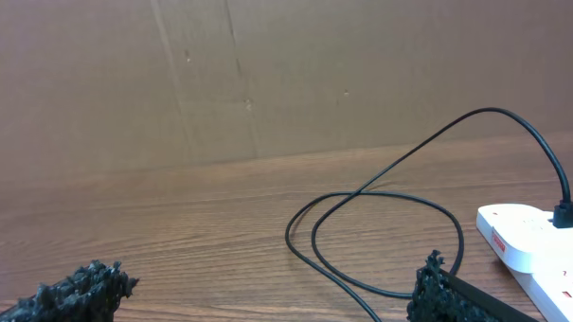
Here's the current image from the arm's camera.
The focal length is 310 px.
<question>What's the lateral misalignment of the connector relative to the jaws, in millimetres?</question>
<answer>242 mm right</answer>
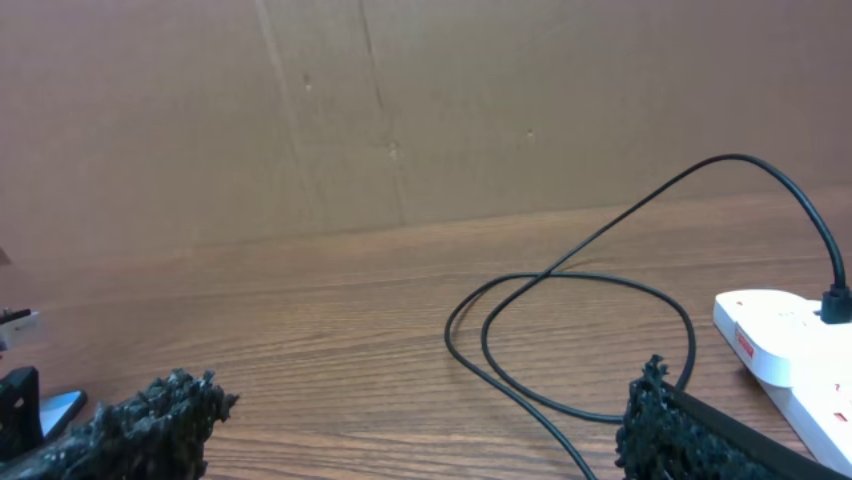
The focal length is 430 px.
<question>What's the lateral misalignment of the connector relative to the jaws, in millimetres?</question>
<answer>241 mm right</answer>
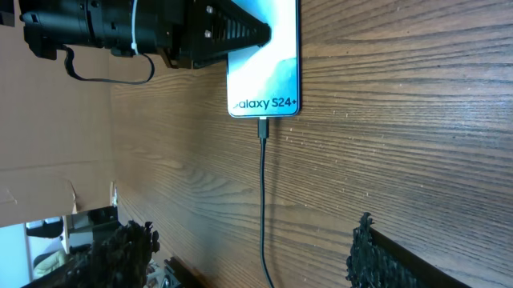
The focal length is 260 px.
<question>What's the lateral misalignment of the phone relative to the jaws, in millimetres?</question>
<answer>9 mm right</answer>
